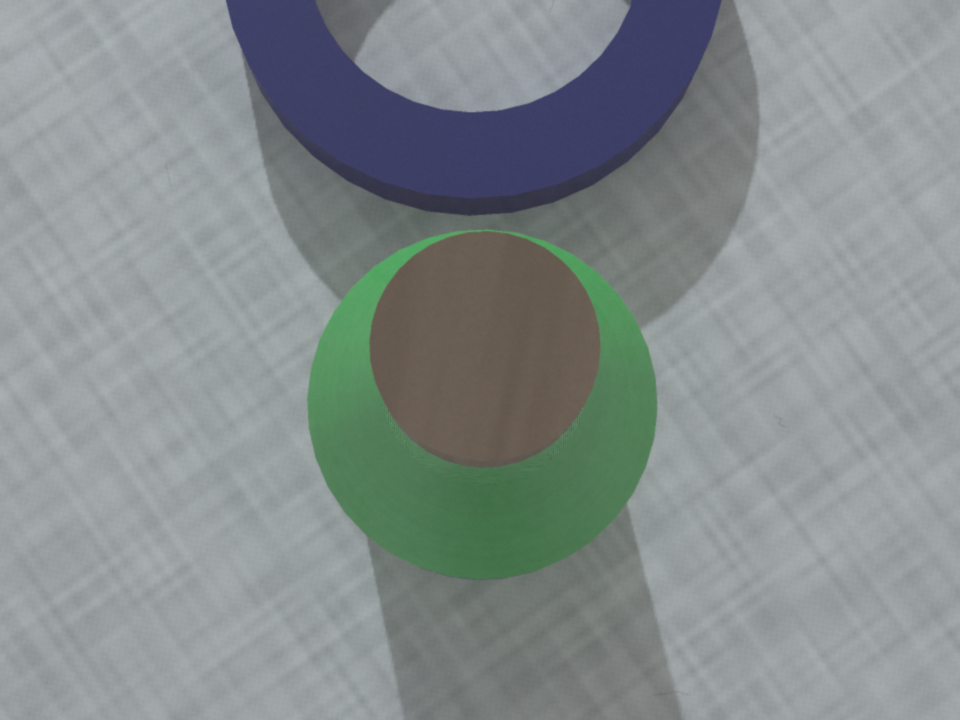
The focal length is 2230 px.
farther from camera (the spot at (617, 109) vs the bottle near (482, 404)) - The spot at (617, 109)
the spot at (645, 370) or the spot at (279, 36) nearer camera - The spot at (645, 370)
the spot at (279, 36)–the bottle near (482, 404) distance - 234 mm
